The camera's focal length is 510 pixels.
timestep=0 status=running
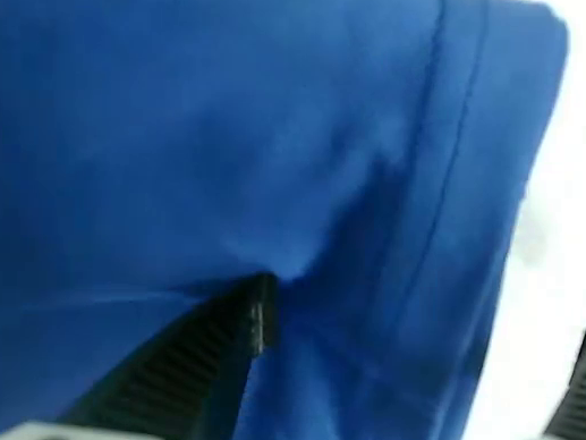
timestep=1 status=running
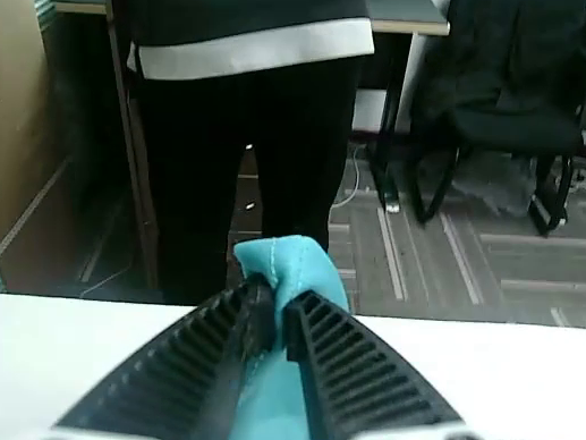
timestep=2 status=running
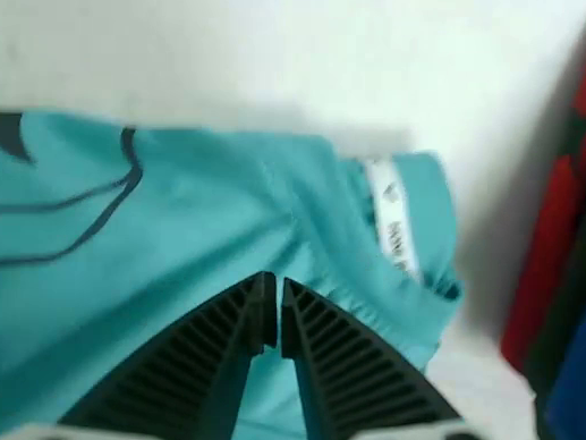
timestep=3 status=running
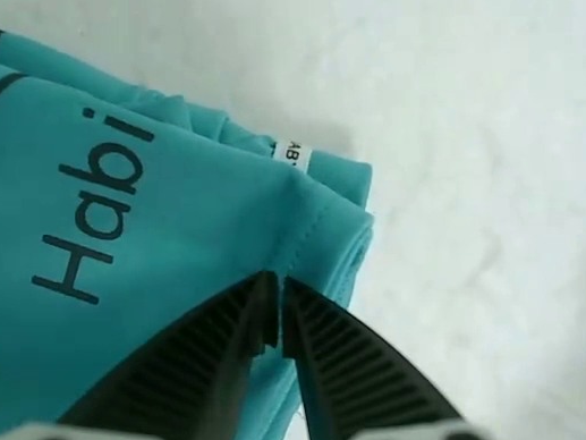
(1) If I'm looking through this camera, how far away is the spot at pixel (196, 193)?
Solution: Roughly 13.2 cm.
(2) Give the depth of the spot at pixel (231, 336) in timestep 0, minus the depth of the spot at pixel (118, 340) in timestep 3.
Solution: -3.5 cm.
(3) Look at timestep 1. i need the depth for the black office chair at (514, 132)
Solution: Roughly 162.7 cm.
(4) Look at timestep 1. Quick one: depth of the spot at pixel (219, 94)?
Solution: Roughly 83.0 cm.
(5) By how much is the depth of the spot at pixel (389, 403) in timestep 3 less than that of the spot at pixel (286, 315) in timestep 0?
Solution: 4.4 cm.
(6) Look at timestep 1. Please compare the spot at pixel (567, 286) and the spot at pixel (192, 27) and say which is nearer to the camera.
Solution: The spot at pixel (192, 27).
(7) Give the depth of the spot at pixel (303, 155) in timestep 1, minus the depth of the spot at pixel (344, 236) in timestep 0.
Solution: 82.3 cm.
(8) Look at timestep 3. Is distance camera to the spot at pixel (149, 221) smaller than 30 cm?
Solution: Yes.
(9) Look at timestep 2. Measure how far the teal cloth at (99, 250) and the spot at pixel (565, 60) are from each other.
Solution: Roughly 17.7 cm.
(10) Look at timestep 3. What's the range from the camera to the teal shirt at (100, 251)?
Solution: Roughly 13.5 cm.
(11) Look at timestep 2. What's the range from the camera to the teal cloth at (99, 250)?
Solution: Roughly 18.3 cm.
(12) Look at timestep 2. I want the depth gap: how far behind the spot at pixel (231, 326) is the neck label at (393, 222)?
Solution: Roughly 6.7 cm.
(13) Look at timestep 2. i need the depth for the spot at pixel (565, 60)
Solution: Roughly 17.9 cm.
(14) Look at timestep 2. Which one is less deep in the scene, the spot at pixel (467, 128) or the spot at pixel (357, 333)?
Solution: The spot at pixel (357, 333).
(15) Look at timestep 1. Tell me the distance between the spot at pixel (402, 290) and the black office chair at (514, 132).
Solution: Roughly 62.2 cm.
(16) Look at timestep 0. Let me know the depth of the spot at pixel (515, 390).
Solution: Roughly 14.0 cm.
